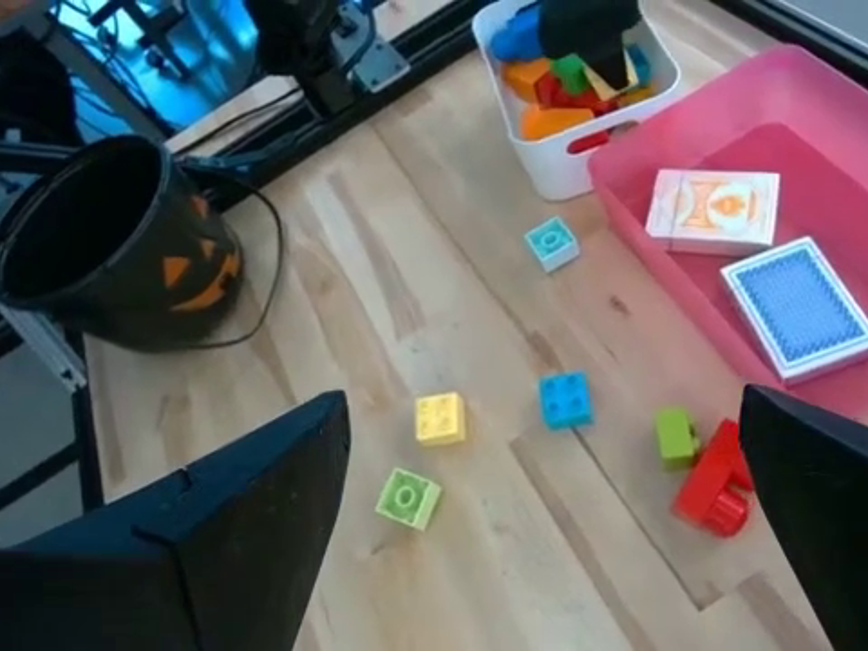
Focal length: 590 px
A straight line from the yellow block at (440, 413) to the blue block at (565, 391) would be 9.3 cm long.
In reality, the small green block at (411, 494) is 3.8 cm wide.
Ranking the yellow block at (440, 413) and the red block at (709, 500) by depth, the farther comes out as the yellow block.
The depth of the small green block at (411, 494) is 40.3 cm.
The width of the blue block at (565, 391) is 3.2 cm.
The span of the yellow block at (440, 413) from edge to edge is 3.5 cm.
